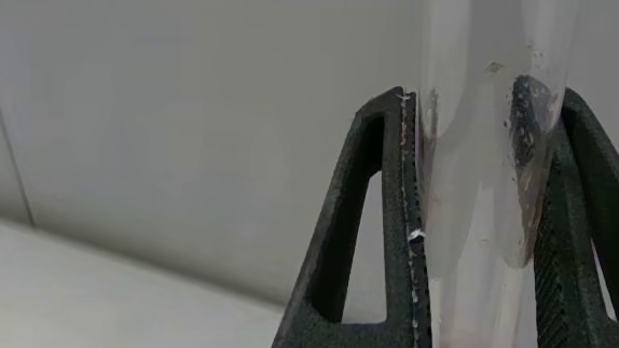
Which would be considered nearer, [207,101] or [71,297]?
[207,101]

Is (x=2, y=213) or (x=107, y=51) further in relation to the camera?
(x=2, y=213)

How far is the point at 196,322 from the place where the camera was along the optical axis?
464 millimetres

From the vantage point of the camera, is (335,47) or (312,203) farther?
(312,203)

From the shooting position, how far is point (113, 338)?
457 mm

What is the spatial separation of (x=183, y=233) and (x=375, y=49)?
20.6cm

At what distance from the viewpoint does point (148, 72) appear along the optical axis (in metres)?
0.403

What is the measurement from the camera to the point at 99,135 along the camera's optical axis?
1.480ft

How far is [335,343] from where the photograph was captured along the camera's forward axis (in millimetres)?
122

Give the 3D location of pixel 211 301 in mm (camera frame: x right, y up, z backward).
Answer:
(-62, -83, -479)

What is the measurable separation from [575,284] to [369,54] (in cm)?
22.3

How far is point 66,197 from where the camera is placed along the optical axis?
50.1 centimetres

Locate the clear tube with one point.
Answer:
[509, 10]

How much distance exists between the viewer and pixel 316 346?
12.2 centimetres

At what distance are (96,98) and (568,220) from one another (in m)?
0.348

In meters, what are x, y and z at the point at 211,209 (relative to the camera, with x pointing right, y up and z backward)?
(-0.058, -0.021, -0.449)

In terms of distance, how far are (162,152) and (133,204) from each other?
0.191 feet

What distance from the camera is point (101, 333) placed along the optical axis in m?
0.460
